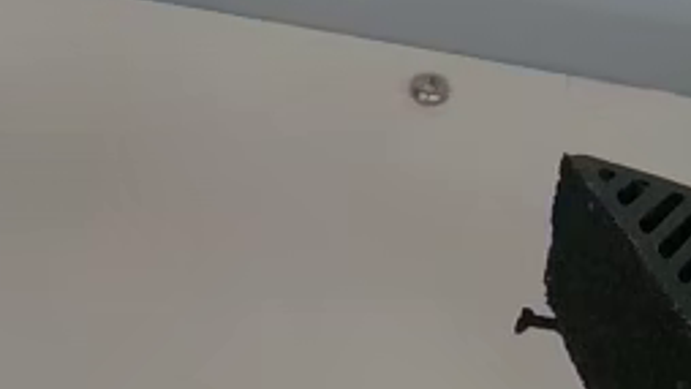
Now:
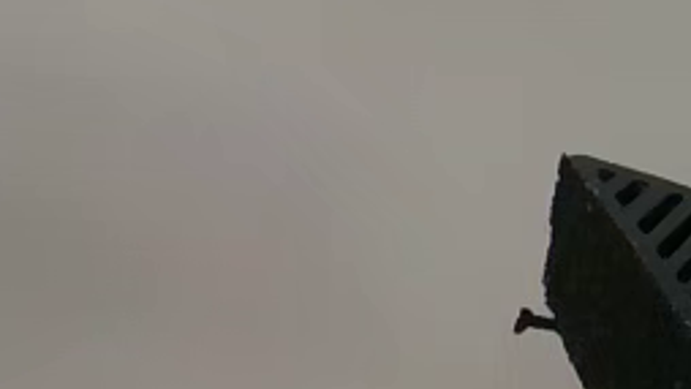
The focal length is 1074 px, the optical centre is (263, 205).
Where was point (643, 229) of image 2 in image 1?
on the gripper
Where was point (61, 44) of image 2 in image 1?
out of view
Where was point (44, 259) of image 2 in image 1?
out of view
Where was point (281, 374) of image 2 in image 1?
out of view
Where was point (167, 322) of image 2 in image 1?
out of view
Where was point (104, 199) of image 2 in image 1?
out of view
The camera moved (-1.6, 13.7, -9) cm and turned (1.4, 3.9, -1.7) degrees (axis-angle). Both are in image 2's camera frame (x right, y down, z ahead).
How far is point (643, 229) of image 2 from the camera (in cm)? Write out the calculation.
Same point in image 1: it moves with the camera, so can't triangulate
Estimated depth ~ 10.6 cm
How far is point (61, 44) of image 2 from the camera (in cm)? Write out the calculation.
Same point in image 1: out of view, so can't triangulate
Estimated depth ~ 39.4 cm
